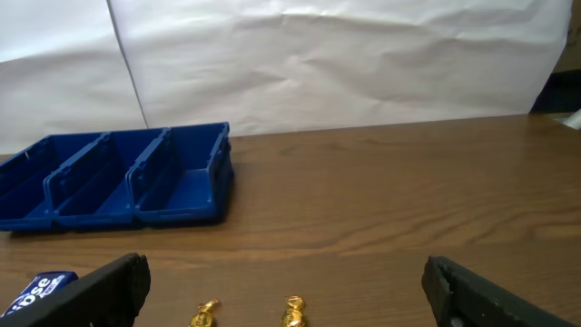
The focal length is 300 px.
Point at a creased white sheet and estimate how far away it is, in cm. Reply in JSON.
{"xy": [269, 64], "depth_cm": 53.9}
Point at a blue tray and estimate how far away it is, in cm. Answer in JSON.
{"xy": [85, 175], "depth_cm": 40.5}
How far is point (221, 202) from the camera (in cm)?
38.7
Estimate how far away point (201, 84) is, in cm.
55.2
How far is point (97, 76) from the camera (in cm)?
53.8
